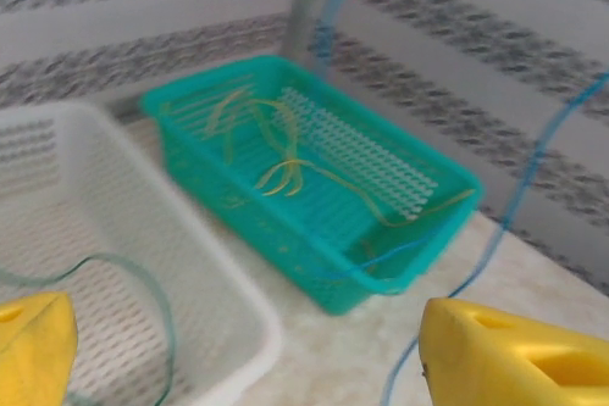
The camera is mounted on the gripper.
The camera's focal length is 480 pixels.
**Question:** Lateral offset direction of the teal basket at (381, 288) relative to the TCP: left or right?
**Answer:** right

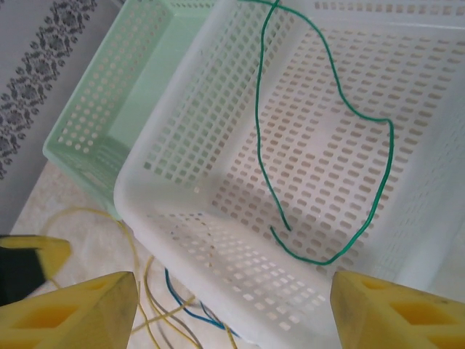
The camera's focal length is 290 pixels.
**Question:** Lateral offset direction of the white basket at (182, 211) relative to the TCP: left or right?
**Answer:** left

